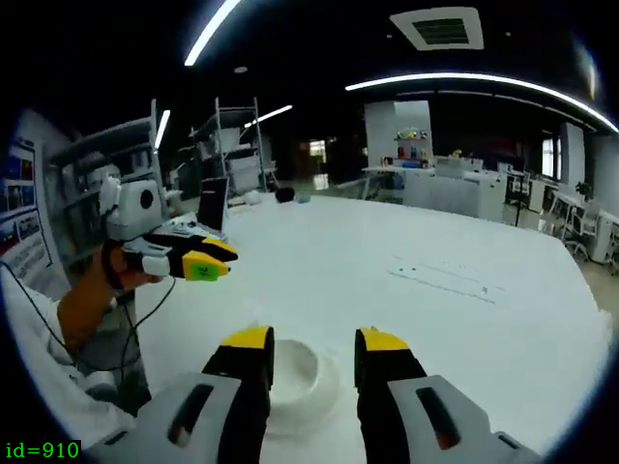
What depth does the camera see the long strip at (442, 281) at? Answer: 407 mm.
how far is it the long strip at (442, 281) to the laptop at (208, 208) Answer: 957 mm.
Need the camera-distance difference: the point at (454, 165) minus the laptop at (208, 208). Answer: 1361 mm.
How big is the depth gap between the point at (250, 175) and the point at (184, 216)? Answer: 1184 mm.
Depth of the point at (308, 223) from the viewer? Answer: 881 mm.
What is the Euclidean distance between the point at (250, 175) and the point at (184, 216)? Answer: 1361 mm.
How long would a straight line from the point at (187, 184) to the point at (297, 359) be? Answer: 6348 mm.
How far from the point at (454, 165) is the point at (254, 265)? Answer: 2864 mm.
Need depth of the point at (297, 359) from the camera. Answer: 232 mm.
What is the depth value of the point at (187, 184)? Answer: 5091 mm.
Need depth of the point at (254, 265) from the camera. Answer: 584 mm.
